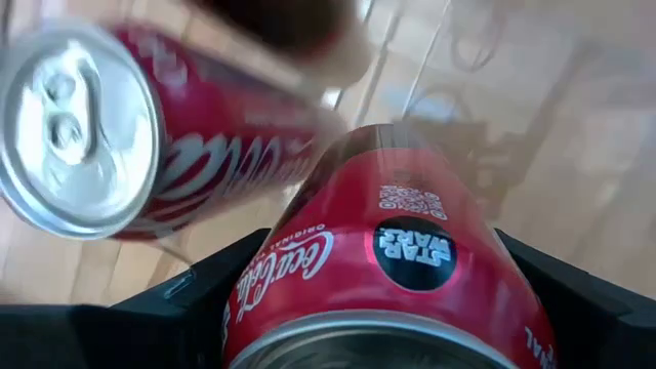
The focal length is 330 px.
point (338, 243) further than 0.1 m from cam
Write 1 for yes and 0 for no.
0
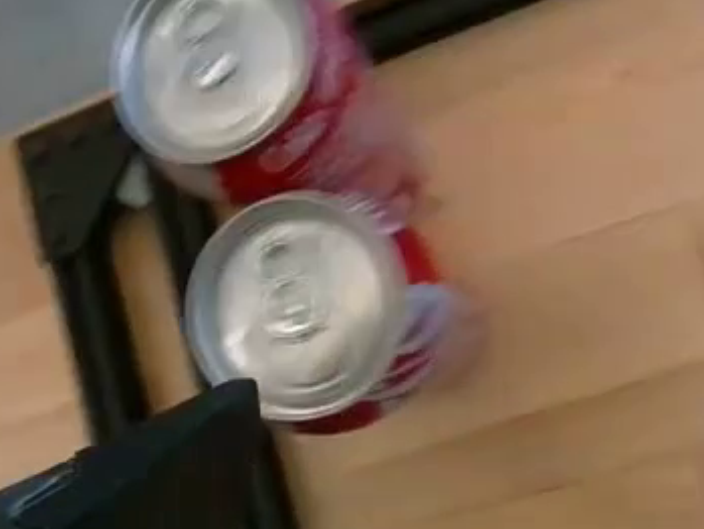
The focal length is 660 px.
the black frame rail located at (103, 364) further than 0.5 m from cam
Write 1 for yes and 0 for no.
0
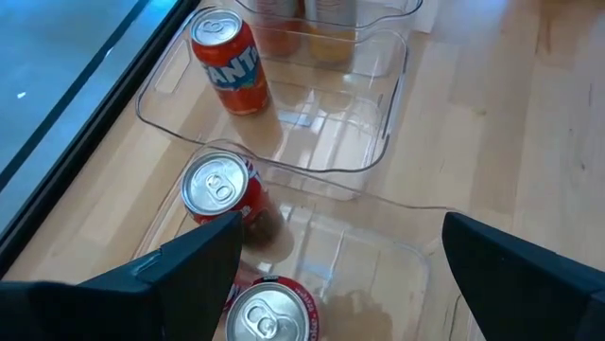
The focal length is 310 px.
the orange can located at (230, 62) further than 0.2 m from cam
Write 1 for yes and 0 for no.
1
